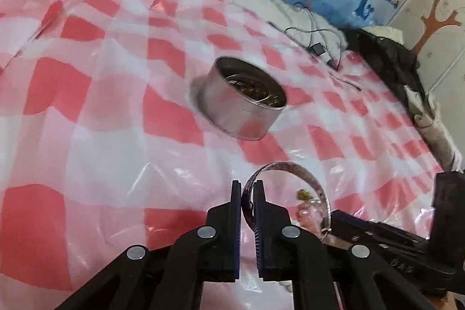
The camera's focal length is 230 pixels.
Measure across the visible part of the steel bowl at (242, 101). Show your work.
Real size ≈ 8.8 cm
Edge pixels: (205, 79), (275, 119)
Size in the image = √((275 − 205)² + (119 − 79)²) = 81 px
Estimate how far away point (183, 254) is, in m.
0.067
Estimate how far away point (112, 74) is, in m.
0.166
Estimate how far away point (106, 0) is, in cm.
26.6
